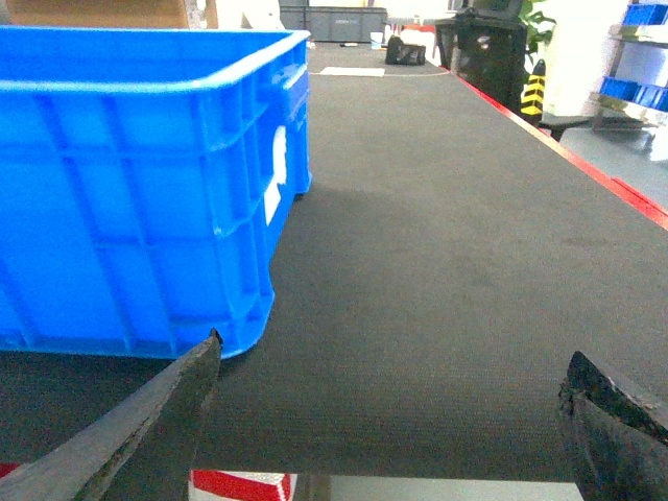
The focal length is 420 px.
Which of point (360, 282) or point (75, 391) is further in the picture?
point (360, 282)

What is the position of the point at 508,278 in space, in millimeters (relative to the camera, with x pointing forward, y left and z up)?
(359, -144, -16)

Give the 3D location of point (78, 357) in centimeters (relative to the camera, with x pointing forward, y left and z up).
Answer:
(27.2, 17.1, -6.4)

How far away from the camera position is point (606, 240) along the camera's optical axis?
1.373ft

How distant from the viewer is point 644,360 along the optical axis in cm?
27.8

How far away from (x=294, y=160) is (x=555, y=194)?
326 mm

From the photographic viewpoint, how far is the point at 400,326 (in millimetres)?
306

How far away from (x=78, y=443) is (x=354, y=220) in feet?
1.314

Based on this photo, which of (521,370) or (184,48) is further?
(184,48)

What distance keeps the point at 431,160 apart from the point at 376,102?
0.455 m

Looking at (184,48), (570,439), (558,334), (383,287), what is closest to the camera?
(570,439)

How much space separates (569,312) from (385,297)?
0.141 metres

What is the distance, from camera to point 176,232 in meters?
0.221

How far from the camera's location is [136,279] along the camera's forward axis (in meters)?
0.237

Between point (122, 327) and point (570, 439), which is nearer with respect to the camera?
point (570, 439)

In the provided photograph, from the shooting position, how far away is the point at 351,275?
0.363 meters

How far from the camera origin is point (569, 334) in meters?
0.299

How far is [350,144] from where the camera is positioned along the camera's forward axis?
723mm

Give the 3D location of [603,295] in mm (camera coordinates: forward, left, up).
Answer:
(337, -213, -30)

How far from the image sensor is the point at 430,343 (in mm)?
290

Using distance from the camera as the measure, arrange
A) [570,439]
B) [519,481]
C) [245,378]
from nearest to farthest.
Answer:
[570,439] < [519,481] < [245,378]

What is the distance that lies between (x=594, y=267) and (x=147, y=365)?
372 millimetres

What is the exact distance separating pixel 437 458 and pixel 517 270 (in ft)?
0.641
